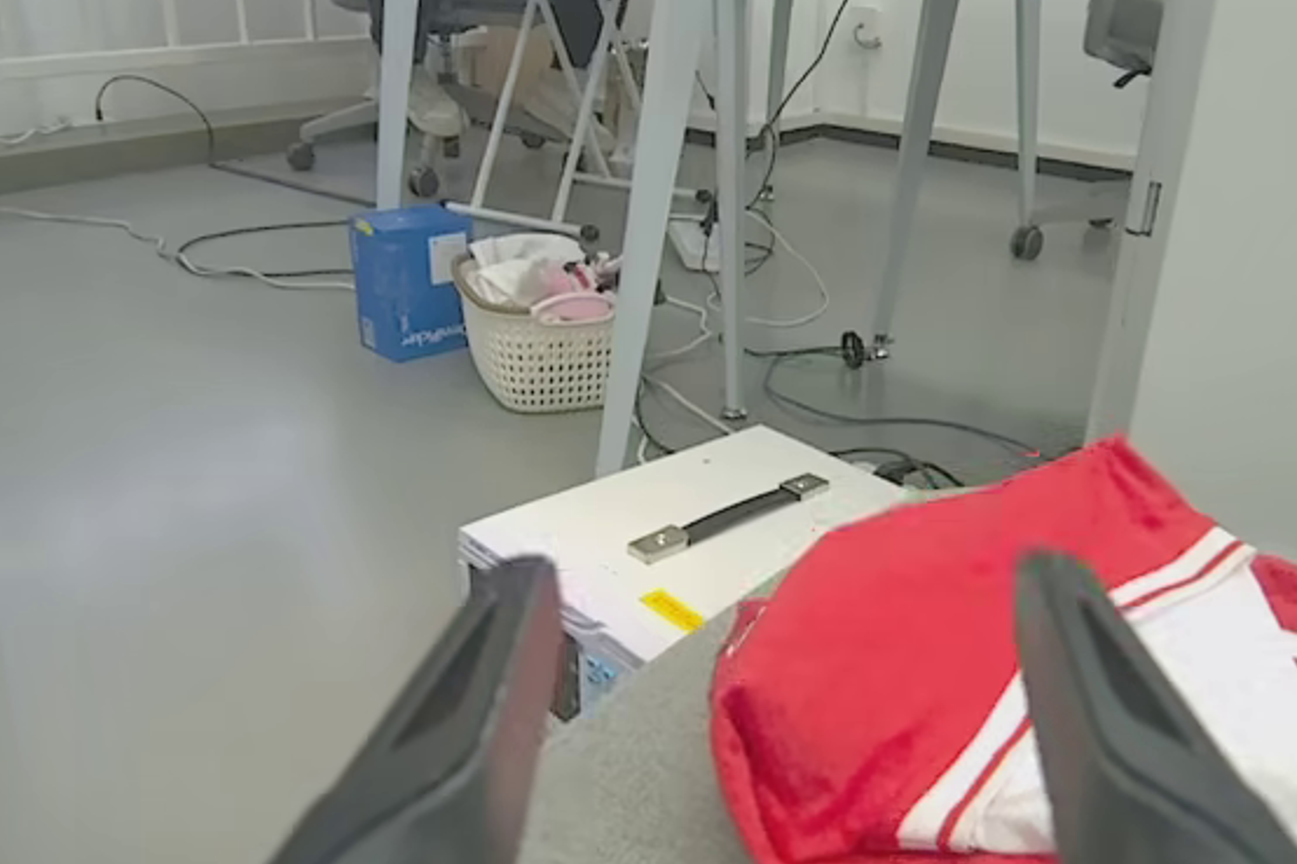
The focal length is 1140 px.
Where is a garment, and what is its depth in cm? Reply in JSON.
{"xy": [869, 717], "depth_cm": 30.9}
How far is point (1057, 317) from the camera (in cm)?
197.8
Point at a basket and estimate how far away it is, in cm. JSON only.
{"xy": [546, 359], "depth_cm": 143.3}
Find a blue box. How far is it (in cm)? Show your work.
Location: (413, 324)
Endpoints: (405, 209), (421, 354)
Size in pixels = √((421 - 405)² + (354 - 209)²) = 146 px
Physical size ≈ 20.1 cm
Depth = focal length × physical size / size in pixels = 1140 × 20.1 / 146 = 156.9 cm
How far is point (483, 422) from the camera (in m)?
1.475
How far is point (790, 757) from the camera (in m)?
0.298
